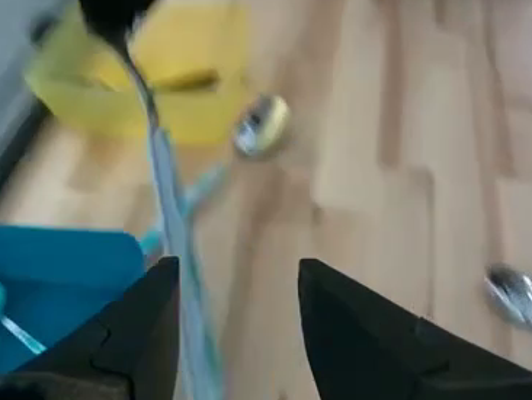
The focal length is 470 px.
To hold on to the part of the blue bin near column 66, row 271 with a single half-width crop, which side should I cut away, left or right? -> Right.
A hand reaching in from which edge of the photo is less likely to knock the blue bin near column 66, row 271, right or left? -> Right.
